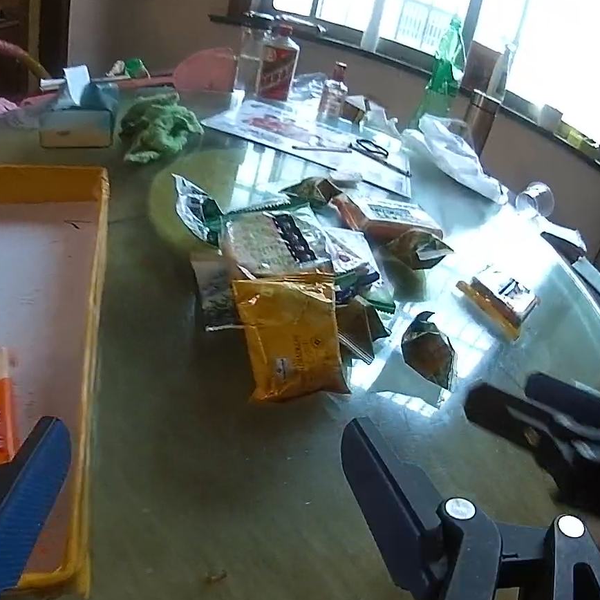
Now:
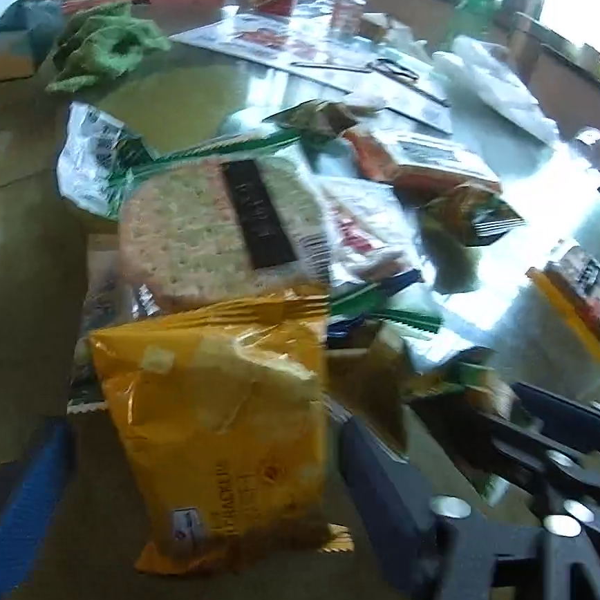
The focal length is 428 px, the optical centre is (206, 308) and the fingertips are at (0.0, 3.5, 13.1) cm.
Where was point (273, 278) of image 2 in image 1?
[307, 265]
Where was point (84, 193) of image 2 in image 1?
[193, 228]
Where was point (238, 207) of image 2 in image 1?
[284, 236]
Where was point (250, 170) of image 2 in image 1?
[288, 219]
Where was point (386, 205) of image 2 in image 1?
[360, 243]
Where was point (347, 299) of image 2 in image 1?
[342, 277]
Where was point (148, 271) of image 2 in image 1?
[245, 264]
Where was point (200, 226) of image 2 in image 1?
[267, 245]
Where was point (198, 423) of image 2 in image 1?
[285, 318]
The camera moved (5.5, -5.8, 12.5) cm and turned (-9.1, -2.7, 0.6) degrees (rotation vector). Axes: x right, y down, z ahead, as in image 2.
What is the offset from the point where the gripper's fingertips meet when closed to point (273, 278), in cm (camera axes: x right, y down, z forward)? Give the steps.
In image 1: (307, 265)
Lens distortion: small
With the camera's turn undone = (307, 265) rotated by (9.1, 2.7, -0.6) degrees = (331, 192)
Disparity in y = 192 − 278 = -86 px
Pixels from centre = 192 − 308 = -116 px
Depth = (focal length × move down − pixels from centre × move ahead) / disparity = (428 × (-5.8) − (-116) × 12.5) / (-86) = (-2482.4 − (-1450)) / (-86) = -1032.4 / (-86) = 12.0 cm
Right of the camera = (x − centre x) × depth / focal length = (273 − 206) × 12.0 / 428 = 1.9 cm
Down from the camera = (y − centre y) × depth / focal length = (278 − 308) × 12.0 / 428 = -0.8 cm
Offset = (right, down, depth) − fingertips = (1.9, -0.8, 12.0) − (0.0, 3.5, 13.1) = (1.9, -4.3, -1.1) cm
Would closing now pinch that exact spot? no
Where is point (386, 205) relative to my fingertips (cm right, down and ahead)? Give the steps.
In image 1: (360, 243)
Lens distortion: too large to triangulate
Depth ≈ 20.7 cm
Right of the camera ≈ 9.5 cm
Down from the camera ≈ -5.4 cm
Offset = (right, down, depth) − fingertips = (9.5, -5.4, 20.7) − (0.0, 3.5, 13.1) = (9.5, -8.9, 7.6) cm
Would closing now pinch that exact spot? no
